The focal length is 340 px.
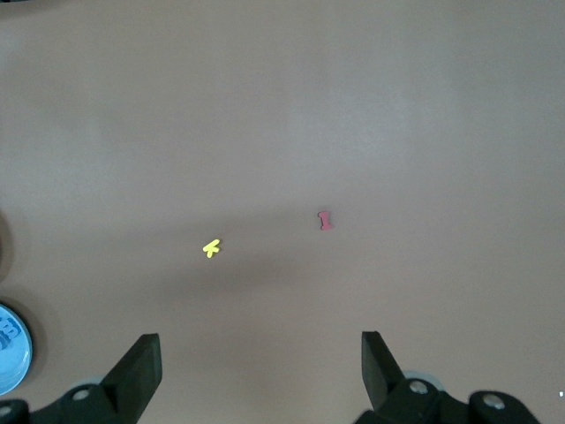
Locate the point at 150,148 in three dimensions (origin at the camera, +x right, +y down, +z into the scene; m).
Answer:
(-0.238, -0.115, 0.607)

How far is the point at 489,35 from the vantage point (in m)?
0.548

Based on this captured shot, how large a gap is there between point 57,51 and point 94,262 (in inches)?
15.09

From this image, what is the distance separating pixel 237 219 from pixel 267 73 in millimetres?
257

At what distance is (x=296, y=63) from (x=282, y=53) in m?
0.028

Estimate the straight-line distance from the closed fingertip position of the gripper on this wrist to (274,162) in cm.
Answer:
45.8

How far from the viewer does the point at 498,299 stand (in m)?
0.601

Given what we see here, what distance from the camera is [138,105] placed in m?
0.600

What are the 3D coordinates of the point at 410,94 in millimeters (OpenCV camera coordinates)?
(210, -199, 568)

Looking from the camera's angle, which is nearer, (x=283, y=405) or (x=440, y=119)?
(x=440, y=119)

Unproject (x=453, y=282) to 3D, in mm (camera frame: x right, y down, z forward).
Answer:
(300, 122, 602)

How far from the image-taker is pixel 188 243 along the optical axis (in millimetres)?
624

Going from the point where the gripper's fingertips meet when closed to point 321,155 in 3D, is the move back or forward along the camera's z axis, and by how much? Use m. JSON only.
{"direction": "forward", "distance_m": 0.426}

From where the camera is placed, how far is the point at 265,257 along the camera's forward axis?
61.8cm

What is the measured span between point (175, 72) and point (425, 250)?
1.757 feet

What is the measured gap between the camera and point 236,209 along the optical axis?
2.005ft

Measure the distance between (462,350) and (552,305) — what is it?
173 millimetres

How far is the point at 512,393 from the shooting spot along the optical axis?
0.620 m

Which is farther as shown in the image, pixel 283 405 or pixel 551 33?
pixel 283 405

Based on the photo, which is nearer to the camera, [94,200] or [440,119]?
[440,119]

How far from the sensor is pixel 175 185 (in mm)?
613

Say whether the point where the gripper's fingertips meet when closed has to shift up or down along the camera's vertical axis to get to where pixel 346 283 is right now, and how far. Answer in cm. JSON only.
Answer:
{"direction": "down", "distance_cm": 6.7}

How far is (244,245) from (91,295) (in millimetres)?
315

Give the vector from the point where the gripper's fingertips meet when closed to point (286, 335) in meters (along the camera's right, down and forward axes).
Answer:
(0.015, 0.167, 0.470)

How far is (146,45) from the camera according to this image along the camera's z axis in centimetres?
58.6
